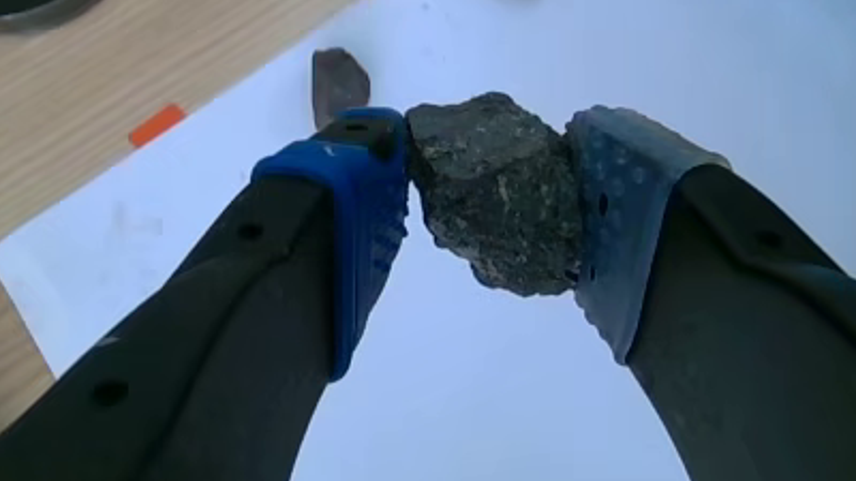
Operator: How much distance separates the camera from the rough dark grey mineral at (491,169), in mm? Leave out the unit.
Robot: 130
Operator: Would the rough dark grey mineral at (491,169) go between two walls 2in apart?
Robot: Yep
